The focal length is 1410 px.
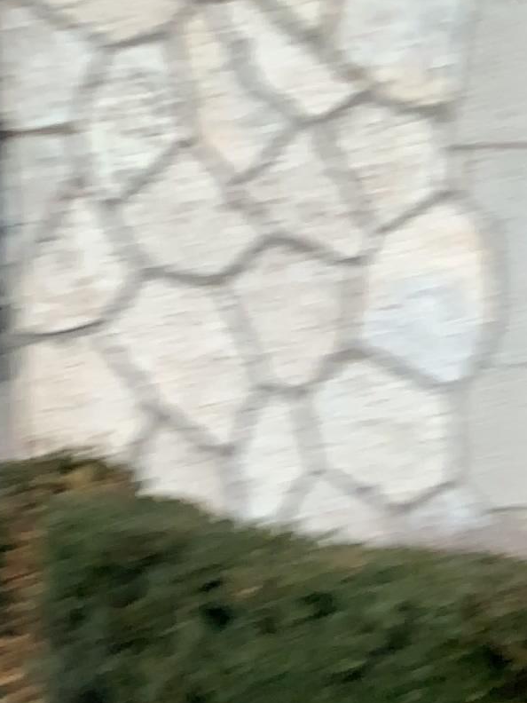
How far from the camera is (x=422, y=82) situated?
14.0 ft

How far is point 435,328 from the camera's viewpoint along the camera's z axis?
14.2 feet

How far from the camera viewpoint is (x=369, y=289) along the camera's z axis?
169 inches

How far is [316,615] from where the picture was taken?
2113 mm

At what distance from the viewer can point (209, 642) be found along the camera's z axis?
2155mm

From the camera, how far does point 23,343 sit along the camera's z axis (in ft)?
13.3

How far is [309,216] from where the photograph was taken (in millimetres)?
4235

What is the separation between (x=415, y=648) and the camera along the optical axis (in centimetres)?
198

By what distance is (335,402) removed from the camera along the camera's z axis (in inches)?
169
